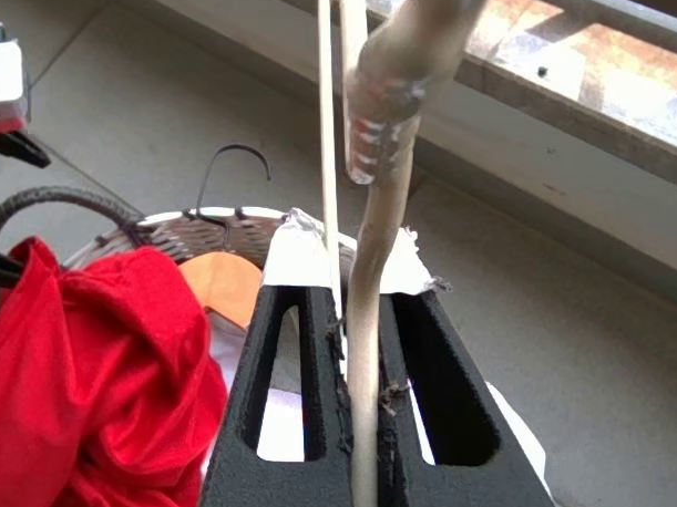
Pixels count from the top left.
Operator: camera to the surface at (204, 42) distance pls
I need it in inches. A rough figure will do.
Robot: 40
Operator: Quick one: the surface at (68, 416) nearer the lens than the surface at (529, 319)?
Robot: yes
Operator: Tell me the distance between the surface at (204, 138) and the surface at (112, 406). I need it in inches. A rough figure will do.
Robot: 25
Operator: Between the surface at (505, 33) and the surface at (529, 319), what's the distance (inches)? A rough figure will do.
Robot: 13
